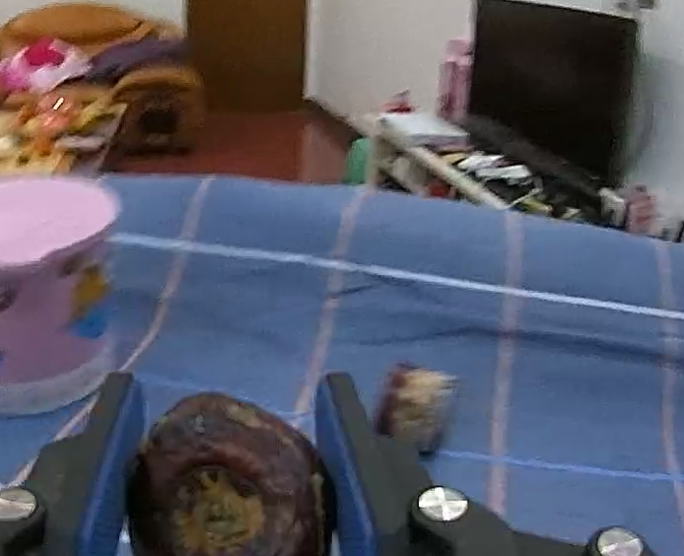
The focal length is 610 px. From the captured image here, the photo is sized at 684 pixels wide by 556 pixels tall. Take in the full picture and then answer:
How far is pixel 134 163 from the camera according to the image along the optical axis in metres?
2.971

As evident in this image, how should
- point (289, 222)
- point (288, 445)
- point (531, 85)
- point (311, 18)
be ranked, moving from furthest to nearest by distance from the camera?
1. point (311, 18)
2. point (531, 85)
3. point (289, 222)
4. point (288, 445)

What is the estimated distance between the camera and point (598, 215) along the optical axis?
1.428 m

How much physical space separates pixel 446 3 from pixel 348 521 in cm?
271.9

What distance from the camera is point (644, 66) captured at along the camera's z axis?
1468 mm

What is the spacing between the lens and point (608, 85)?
56.29 inches

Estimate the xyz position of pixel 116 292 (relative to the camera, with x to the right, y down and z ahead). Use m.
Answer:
(-0.127, 0.009, 0.326)

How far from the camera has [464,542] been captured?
7.1 centimetres

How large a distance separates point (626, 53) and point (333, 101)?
9.324 feet

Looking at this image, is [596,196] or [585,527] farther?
[596,196]

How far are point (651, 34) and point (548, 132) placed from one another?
1.452 feet

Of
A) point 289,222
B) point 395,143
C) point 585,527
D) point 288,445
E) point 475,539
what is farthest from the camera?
point 395,143

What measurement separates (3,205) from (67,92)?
2.948m

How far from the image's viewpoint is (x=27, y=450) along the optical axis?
218 mm

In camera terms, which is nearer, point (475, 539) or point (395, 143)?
point (475, 539)

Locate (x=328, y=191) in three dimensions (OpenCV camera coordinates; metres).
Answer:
(-0.007, -0.050, 0.349)

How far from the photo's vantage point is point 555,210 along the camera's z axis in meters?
1.492

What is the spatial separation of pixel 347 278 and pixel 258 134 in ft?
12.004

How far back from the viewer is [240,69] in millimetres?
4182

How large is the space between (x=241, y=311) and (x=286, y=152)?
3303mm

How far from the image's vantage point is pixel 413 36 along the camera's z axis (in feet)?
9.221

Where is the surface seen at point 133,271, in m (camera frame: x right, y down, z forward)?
(-0.119, -0.003, 0.331)

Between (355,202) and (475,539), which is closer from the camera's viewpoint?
(475,539)
